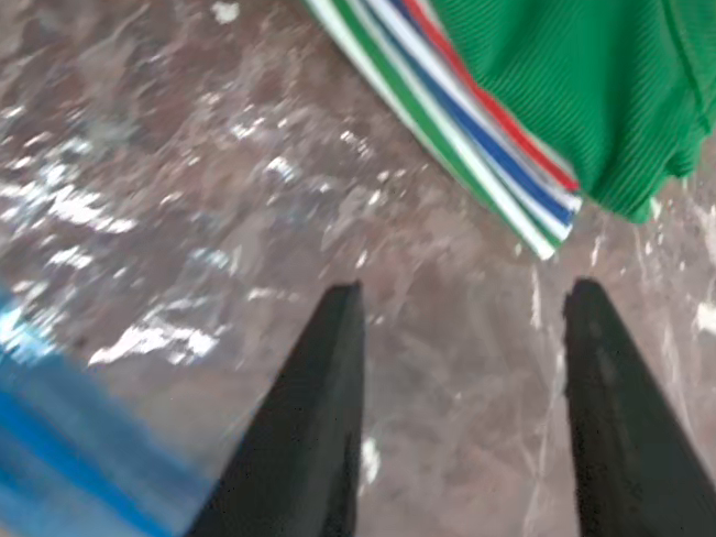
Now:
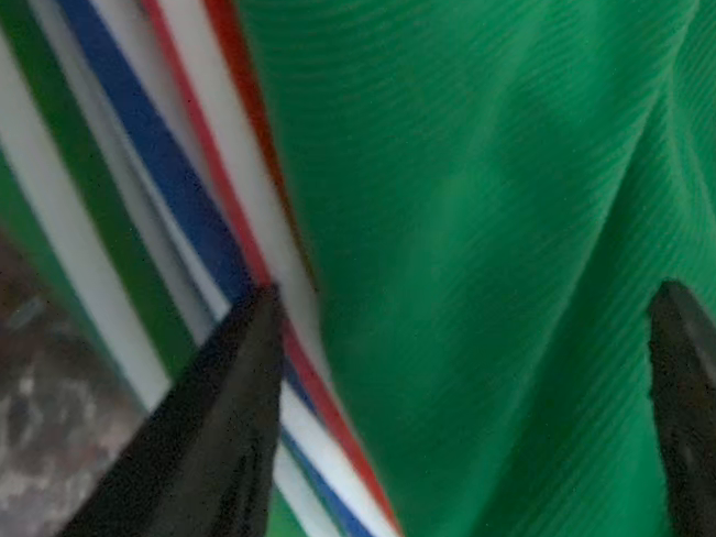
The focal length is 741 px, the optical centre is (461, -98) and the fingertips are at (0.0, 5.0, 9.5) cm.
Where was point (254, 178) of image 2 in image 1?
out of view
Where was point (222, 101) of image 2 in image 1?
out of view
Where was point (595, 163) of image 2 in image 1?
out of view
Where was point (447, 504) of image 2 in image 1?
[483, 36]
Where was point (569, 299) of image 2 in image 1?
out of view
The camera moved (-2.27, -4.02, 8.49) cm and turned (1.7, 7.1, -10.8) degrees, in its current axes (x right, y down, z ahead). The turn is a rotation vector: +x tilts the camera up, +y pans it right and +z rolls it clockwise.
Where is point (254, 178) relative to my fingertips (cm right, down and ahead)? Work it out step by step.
Match in image 1: out of view, so can't triangulate
Estimated depth ≈ 8.8 cm
Right of the camera ≈ -2.5 cm
Down from the camera ≈ 3.1 cm
From the fingertips = (right, down, depth) - fingertips = (-2.5, 3.1, 8.8) - (0.0, 5.0, 9.5) = (-2.5, -1.9, -0.7) cm
Between the fingers? no
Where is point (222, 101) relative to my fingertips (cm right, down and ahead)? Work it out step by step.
Match in image 1: out of view, so can't triangulate
Estimated depth ≈ 8.4 cm
Right of the camera ≈ -2.7 cm
Down from the camera ≈ 2.1 cm
From the fingertips = (right, down, depth) - fingertips = (-2.7, 2.1, 8.4) - (0.0, 5.0, 9.5) = (-2.7, -2.9, -1.1) cm
Between the fingers? no
